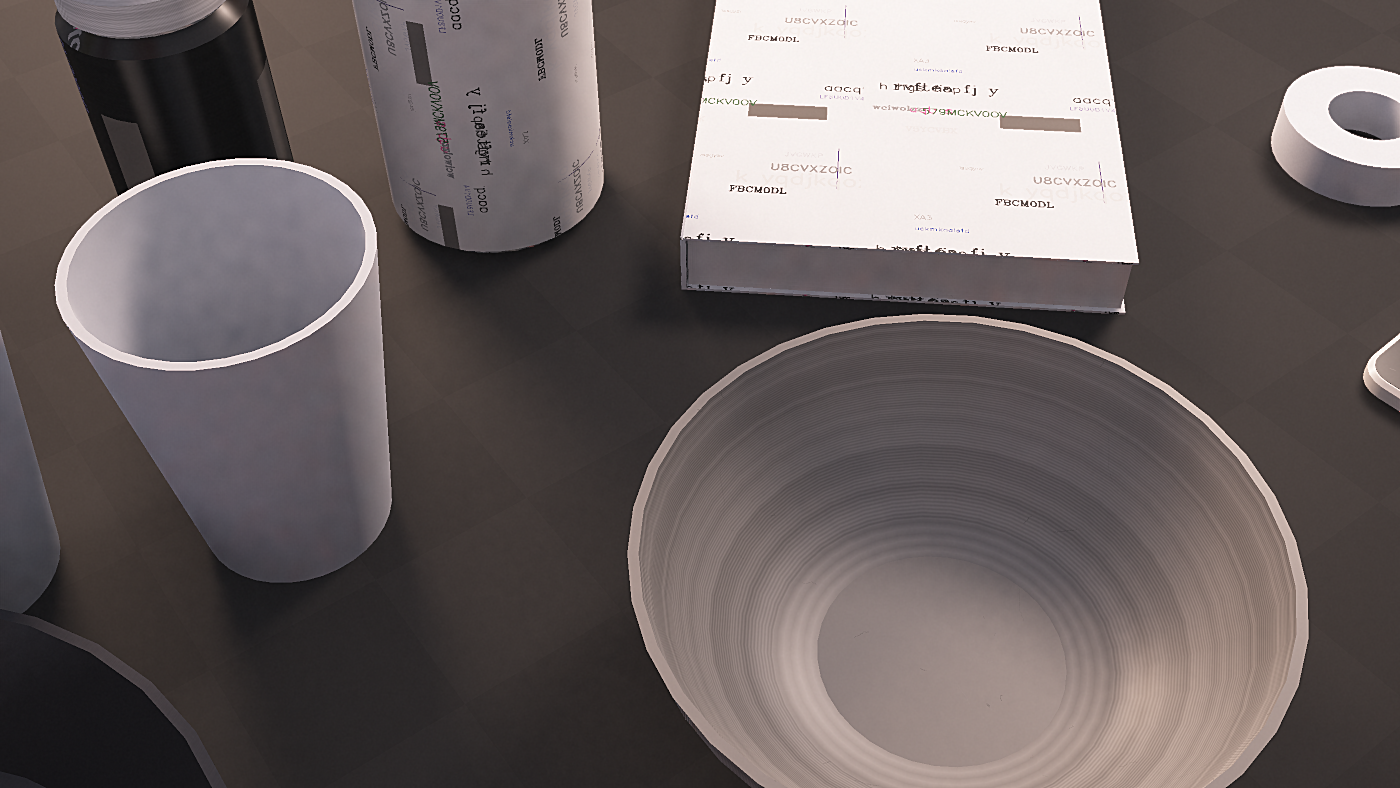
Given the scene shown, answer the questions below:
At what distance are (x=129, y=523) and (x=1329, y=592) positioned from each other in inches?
14.88

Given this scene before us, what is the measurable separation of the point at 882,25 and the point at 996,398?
0.220 m

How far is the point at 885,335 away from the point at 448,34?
0.571ft

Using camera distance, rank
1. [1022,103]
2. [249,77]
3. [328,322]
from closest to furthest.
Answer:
[328,322] → [249,77] → [1022,103]

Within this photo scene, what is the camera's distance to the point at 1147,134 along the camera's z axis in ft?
2.048

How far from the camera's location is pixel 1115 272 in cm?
54.1

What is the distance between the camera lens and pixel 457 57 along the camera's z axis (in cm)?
50.7

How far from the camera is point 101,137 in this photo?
1.686 ft

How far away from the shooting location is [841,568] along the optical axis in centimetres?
47.1

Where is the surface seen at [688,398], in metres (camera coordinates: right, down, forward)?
(-0.004, 0.002, 0.526)

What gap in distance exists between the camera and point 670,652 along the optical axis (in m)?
0.408

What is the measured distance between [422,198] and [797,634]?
0.724 ft

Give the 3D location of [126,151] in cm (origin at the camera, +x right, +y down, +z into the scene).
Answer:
(-19.1, -8.1, 51.0)

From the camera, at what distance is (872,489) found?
48.2 cm

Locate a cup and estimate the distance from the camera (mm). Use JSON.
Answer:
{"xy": [270, 412], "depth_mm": 407}

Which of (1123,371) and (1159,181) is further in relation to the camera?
(1159,181)

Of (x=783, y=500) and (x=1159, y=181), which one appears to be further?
(x=1159, y=181)

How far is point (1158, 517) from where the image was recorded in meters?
0.455
